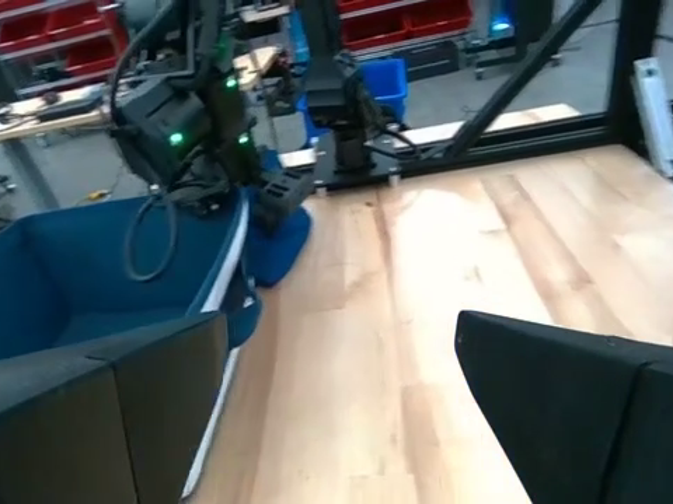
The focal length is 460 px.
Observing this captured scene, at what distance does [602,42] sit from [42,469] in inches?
171.10

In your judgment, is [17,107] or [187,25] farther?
[17,107]

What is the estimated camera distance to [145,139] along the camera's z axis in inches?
13.95

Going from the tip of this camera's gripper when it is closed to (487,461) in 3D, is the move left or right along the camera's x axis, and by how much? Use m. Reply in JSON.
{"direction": "right", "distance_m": 0.098}

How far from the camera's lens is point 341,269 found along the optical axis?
1.699ft

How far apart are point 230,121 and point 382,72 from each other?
1.748 metres

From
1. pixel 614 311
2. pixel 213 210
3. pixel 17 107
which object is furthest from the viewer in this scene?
pixel 17 107

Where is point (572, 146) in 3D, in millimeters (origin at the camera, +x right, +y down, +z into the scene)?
(323, -145, 644)

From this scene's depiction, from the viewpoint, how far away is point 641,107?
1.913 ft

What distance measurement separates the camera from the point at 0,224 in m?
2.597

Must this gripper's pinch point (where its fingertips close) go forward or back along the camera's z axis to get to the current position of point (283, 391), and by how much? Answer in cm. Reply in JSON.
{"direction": "forward", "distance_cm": 27.9}

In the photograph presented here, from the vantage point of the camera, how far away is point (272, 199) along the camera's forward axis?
0.446m

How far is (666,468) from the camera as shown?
57mm

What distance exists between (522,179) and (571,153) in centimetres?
9.6

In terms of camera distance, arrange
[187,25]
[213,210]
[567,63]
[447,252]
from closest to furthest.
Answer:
[187,25] → [213,210] → [447,252] → [567,63]

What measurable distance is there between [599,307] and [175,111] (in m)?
0.398

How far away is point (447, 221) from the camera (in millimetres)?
557

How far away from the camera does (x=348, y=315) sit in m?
0.454

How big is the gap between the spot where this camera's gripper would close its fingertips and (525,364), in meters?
0.041

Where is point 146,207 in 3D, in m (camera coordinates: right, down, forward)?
(-0.190, -0.044, 0.440)

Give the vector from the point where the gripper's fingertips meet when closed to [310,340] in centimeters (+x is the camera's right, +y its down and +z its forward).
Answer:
(-2.8, 6.5, 32.3)

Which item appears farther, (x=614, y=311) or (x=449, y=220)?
(x=449, y=220)

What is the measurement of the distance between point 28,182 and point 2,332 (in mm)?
2453

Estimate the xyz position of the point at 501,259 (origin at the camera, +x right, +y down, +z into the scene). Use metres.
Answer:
(0.169, 0.008, 0.482)

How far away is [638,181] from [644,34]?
0.579ft

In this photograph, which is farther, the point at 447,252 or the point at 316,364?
the point at 447,252

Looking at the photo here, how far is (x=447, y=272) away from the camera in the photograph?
48.0 cm
